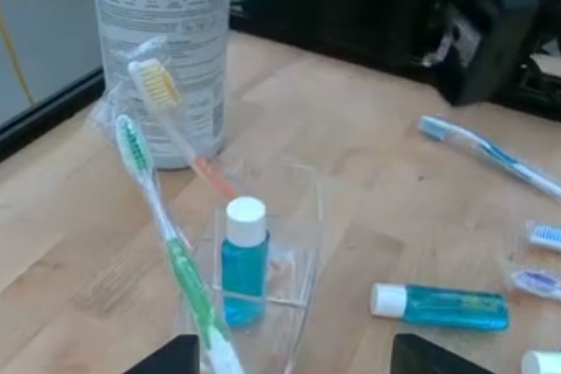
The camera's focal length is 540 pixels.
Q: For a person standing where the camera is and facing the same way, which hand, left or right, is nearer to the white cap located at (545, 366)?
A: right
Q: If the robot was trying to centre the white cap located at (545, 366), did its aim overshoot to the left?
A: yes
